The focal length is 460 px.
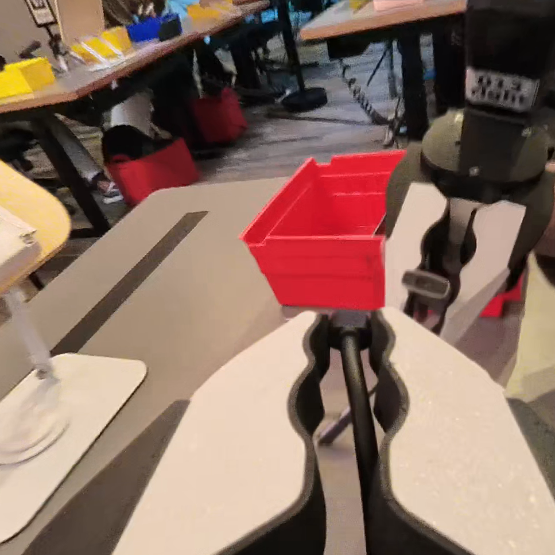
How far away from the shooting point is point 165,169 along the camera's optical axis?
308.2 cm

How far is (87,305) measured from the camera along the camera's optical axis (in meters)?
0.731

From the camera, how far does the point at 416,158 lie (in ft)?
0.930

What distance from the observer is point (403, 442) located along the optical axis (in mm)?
76

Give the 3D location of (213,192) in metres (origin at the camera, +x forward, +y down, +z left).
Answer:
(0.971, -0.153, 0.112)

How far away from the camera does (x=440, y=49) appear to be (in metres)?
2.716

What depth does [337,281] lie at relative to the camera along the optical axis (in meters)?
0.513

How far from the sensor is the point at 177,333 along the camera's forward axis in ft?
1.982

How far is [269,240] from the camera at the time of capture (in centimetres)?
51.1

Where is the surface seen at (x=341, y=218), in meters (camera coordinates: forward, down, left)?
(0.692, -0.080, -0.100)

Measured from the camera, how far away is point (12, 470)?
0.479 metres
